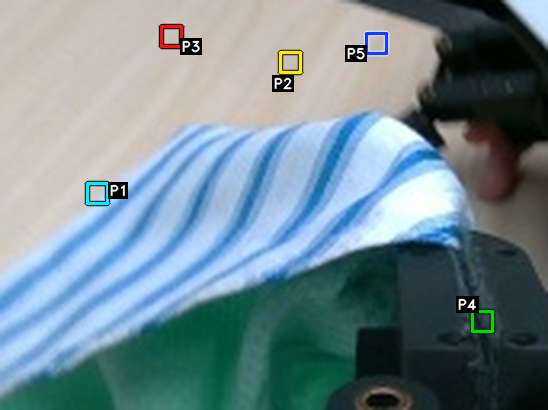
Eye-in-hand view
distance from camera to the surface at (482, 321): 3.4 inches.
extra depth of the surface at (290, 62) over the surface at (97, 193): 2.6 inches.
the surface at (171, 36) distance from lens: 14.3 inches.
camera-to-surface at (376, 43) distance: 14.6 inches.
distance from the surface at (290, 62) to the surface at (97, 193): 4.8 inches.
